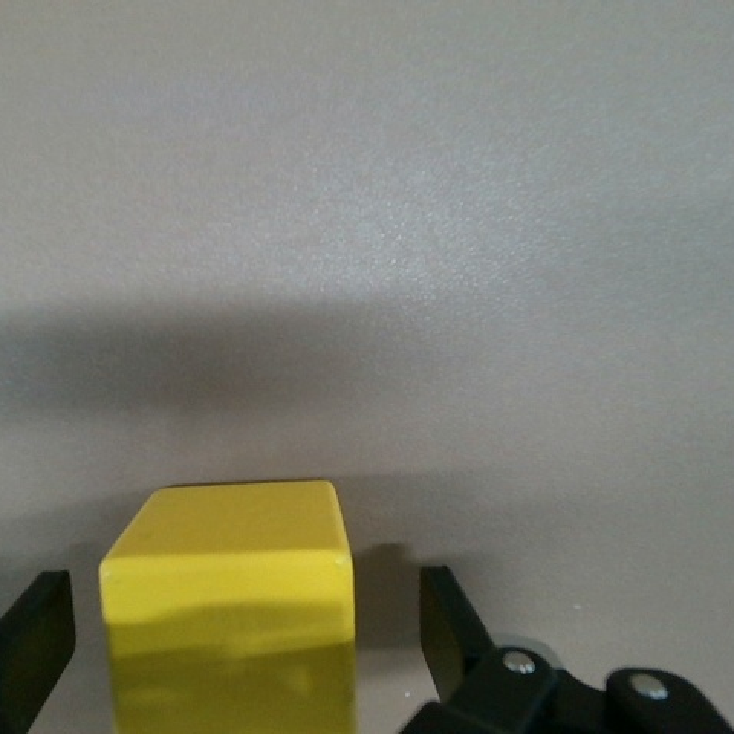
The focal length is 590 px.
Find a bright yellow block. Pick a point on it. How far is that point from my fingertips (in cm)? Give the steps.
Where the fingertips would meet: pixel (247, 584), depth ≈ 16.4 cm
Bright yellow block: pixel (227, 581), depth ≈ 11.9 cm
Ahead = object depth − fingertip depth = 11.9 − 16.4 = -4.5 cm
Right of the fingertips ≈ -0.1 cm
Down from the fingertips ≈ -1.7 cm
Total distance = √(ahead² + right² + down²) = √((-4.5)² + (-0.1)² + (-1.7)²) = 4.8 cm
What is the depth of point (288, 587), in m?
0.119
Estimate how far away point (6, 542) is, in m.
0.165
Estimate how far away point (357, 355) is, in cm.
15.9
